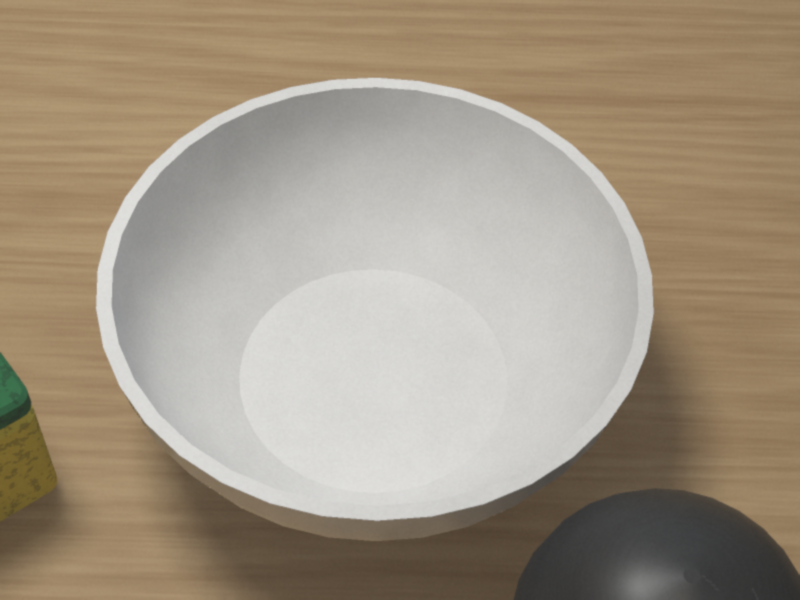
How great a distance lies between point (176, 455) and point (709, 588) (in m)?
0.099

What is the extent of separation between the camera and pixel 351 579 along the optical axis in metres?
0.282

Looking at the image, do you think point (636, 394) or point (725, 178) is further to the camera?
point (725, 178)

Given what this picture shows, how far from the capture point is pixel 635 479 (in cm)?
29.9

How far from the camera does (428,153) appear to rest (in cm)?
31.9

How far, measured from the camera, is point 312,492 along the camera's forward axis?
0.285m

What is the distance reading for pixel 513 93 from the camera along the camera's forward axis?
370 mm

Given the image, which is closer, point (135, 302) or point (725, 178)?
point (135, 302)

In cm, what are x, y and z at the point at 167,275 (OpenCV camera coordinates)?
(-5.1, -0.5, 29.9)

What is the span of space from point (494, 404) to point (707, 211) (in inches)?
3.34

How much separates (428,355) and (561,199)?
0.047 metres

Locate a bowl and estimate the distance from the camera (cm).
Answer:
(374,306), 32.0 cm

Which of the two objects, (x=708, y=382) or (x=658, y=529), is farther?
(x=708, y=382)

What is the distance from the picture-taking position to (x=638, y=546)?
0.752 feet

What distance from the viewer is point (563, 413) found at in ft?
0.945

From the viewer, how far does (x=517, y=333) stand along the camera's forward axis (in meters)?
0.312

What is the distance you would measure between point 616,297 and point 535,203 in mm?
34

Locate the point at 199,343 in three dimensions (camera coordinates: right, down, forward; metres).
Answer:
(-0.045, 0.010, 0.303)
